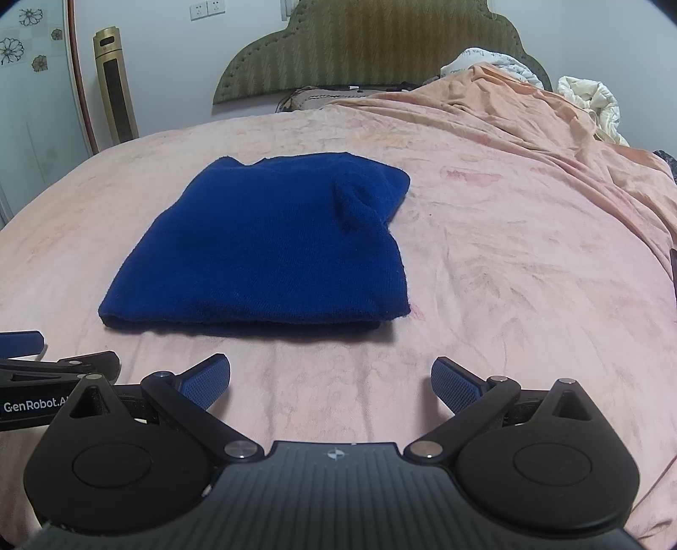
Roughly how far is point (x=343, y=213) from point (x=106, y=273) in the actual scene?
22.8 centimeters

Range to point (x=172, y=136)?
66.8 centimeters

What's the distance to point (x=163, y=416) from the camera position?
7.0 centimeters

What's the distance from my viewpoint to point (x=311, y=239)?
21.6 centimeters

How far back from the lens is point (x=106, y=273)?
24.4 centimeters

